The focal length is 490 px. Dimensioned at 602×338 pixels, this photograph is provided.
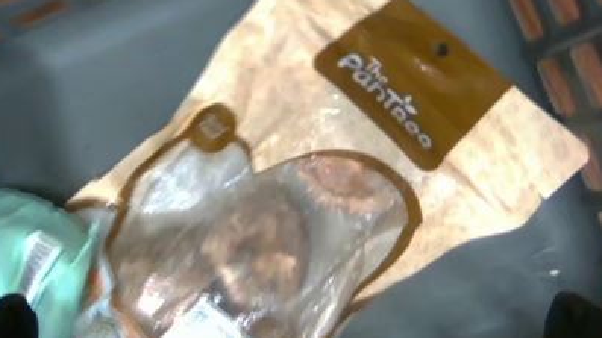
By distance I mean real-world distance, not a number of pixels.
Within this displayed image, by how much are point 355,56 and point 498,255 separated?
118 millimetres

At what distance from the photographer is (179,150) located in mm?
218

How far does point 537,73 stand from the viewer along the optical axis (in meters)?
0.215

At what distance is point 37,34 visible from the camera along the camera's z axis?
0.720ft

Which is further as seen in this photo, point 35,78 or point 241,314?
point 35,78

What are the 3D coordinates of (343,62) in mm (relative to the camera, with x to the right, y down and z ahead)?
(18, -45, 209)

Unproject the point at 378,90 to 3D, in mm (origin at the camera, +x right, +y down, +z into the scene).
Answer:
(32, -33, 208)

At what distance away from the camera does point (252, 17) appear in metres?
0.219

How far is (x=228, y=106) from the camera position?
0.709 feet

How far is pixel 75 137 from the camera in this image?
0.243 meters

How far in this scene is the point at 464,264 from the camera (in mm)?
242

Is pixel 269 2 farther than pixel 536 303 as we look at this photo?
No

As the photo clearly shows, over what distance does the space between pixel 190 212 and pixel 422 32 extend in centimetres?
12.9

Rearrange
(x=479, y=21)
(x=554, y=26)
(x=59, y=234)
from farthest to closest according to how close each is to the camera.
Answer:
(x=479, y=21), (x=59, y=234), (x=554, y=26)

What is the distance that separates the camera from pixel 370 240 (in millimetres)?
210

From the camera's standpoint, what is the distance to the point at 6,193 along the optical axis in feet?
0.753

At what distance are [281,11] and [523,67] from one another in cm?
11.1

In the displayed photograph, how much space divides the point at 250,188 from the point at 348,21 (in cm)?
8.4

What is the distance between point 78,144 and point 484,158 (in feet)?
0.629

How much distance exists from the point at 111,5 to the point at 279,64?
0.086m

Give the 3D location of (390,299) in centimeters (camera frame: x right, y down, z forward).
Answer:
(4.3, 6.3, 24.4)

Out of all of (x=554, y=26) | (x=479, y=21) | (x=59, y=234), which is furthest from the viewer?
(x=479, y=21)
